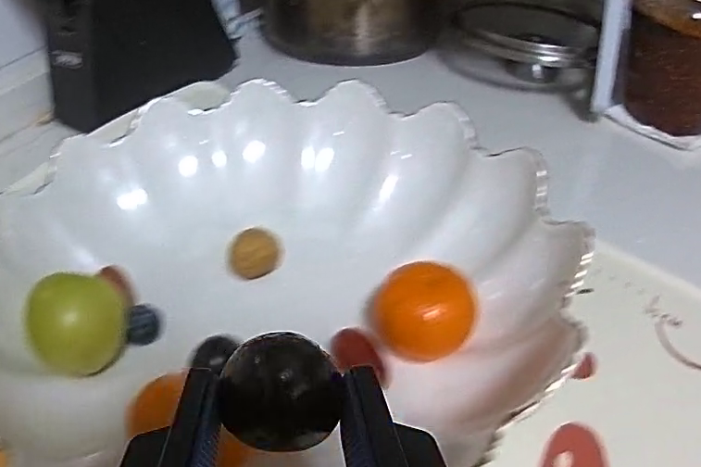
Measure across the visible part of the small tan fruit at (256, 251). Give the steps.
Actual span: about 3.0 cm
Opposite edges: (228, 266), (280, 240)
Apparent span = sqrt((280 - 228)^2 + (266 - 240)^2) = 58 px
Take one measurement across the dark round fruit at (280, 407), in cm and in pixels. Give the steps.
Actual span: about 2.6 cm
Opposite edges: (280, 333), (280, 453)
Apparent span = 453 - 333 = 120 px
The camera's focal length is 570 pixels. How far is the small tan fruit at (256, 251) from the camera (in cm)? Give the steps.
Depth = focal length * actual span / apparent span = 570 * 3.0 / 58 = 29.5 cm
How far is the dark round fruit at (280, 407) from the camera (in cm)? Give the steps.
Depth = focal length * actual span / apparent span = 570 * 2.6 / 120 = 12.3 cm
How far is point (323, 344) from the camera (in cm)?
26.8
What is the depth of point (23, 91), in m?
0.494
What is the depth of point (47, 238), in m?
0.294
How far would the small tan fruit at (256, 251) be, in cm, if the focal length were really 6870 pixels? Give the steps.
Depth = focal length * actual span / apparent span = 6870 * 3.0 / 58 = 355.3 cm
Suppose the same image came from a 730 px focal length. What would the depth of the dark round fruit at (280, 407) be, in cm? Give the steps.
Depth = focal length * actual span / apparent span = 730 * 2.6 / 120 = 15.8 cm
